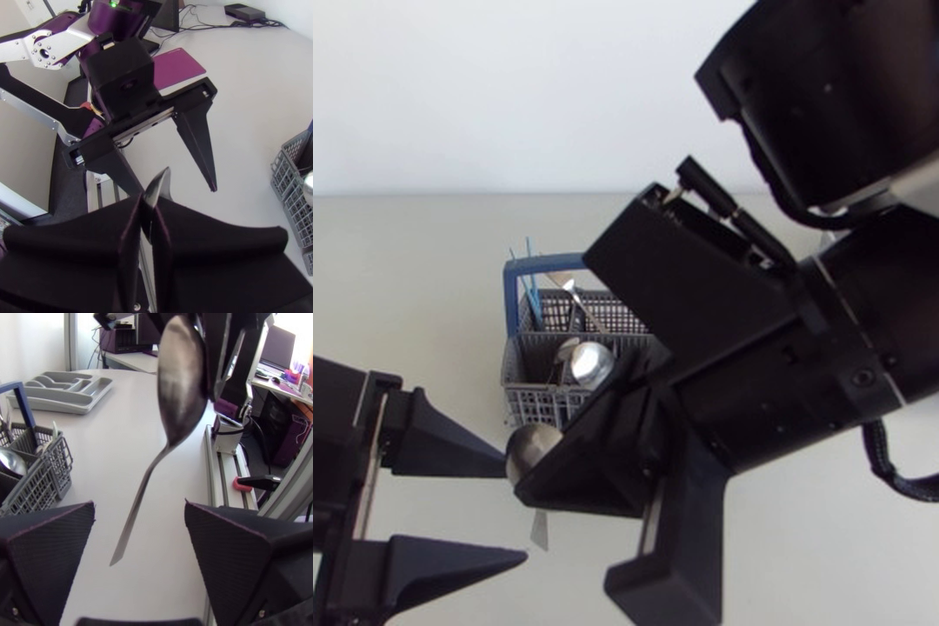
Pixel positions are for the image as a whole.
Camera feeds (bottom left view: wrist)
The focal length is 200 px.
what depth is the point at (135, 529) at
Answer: I'd estimate 315 mm.
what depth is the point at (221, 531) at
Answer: I'd estimate 68 mm.
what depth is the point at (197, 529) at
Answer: I'd estimate 90 mm.
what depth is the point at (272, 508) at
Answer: I'd estimate 190 mm.
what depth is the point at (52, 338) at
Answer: I'd estimate 914 mm.
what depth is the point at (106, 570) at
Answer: I'd estimate 255 mm.
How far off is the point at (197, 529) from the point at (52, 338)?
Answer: My estimate is 1357 mm.
